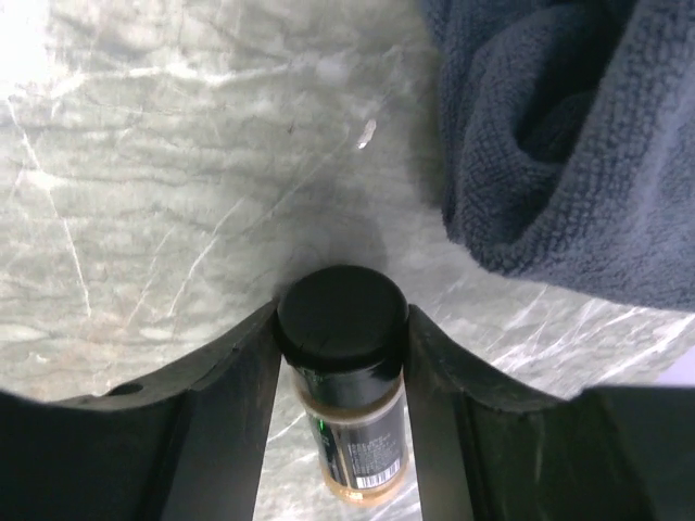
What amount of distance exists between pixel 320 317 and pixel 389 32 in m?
0.078

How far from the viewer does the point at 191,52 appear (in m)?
0.096

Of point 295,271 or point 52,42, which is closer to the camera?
point 52,42

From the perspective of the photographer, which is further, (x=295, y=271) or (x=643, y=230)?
(x=295, y=271)

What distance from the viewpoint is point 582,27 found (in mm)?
88

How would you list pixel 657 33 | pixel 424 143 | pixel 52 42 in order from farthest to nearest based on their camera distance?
pixel 424 143, pixel 52 42, pixel 657 33

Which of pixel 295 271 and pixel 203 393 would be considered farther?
pixel 295 271

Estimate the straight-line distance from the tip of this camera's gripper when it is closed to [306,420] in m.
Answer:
0.079

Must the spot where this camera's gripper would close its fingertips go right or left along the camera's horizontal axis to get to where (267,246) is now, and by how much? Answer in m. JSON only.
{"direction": "left", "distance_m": 0.022}

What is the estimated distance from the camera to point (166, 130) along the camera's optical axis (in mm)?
105

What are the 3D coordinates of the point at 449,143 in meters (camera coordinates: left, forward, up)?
(-0.027, 0.121, 0.033)

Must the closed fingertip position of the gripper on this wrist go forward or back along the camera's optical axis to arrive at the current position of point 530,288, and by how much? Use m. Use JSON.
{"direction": "forward", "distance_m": 0.033}

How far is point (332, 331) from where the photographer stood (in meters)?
0.121

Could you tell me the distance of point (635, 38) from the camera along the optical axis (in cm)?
6.3

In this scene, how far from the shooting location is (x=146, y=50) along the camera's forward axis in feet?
0.306

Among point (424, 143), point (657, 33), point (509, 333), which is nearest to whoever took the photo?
point (657, 33)

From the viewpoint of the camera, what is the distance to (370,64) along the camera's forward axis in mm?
108

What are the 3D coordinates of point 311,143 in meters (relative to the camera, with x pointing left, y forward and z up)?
(0.012, 0.116, 0.031)

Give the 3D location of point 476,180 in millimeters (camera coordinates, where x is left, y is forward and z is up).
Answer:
(-23, 80, 15)

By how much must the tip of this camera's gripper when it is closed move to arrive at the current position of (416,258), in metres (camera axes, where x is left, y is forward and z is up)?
(-0.027, 0.005, 0.018)

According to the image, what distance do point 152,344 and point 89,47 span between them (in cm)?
9.5

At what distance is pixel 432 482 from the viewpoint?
8.4cm

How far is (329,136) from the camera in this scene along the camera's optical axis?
11.7 cm

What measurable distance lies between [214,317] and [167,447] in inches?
3.45

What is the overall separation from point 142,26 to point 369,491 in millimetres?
167

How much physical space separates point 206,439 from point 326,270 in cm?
7.2

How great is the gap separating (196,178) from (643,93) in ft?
0.327
